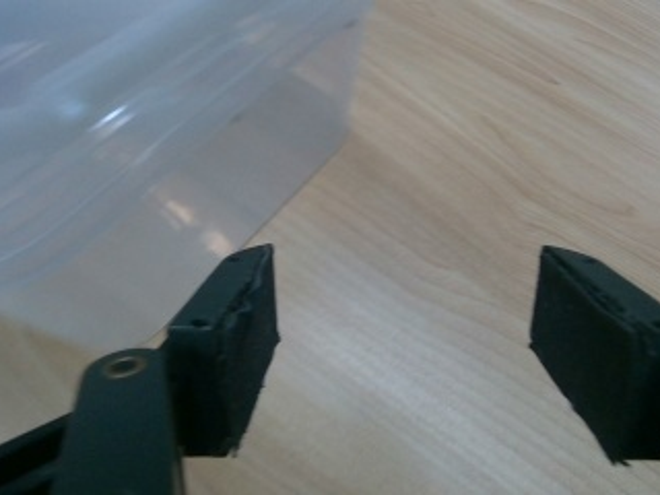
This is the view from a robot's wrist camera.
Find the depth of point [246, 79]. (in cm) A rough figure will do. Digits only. 26
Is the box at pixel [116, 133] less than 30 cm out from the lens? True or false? True
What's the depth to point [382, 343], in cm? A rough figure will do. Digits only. 20
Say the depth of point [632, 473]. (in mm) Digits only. 181
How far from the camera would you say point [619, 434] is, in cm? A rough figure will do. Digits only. 7
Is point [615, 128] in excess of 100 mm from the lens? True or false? True
